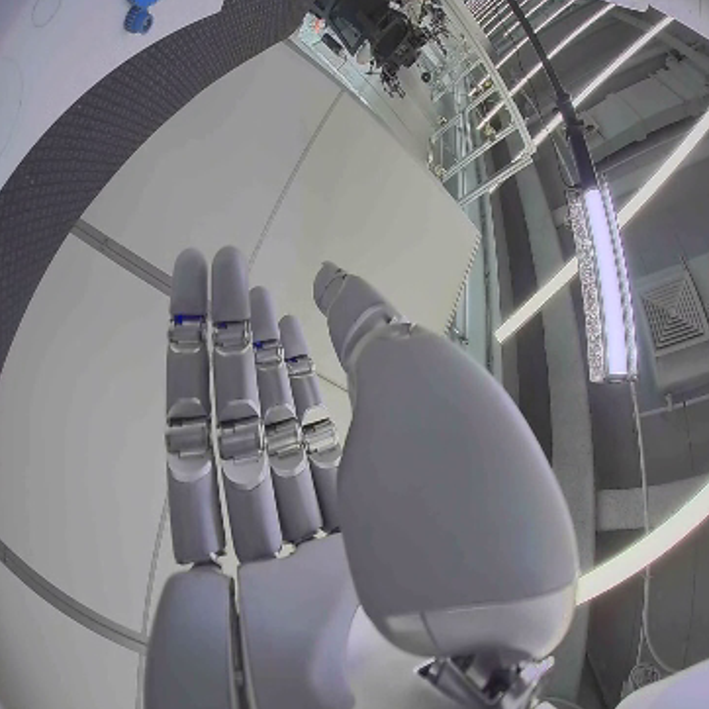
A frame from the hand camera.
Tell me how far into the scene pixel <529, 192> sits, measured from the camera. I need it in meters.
Looks like 2.562 meters.
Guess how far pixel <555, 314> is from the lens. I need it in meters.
Somewhere near 2.093 meters.
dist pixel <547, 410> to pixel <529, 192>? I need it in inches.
roughly 84.4 inches
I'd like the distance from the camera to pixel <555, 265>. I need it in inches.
Its depth is about 83.6 inches.
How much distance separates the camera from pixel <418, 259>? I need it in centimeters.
Approximately 130.5 centimeters.
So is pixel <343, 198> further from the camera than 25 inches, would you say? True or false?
True.
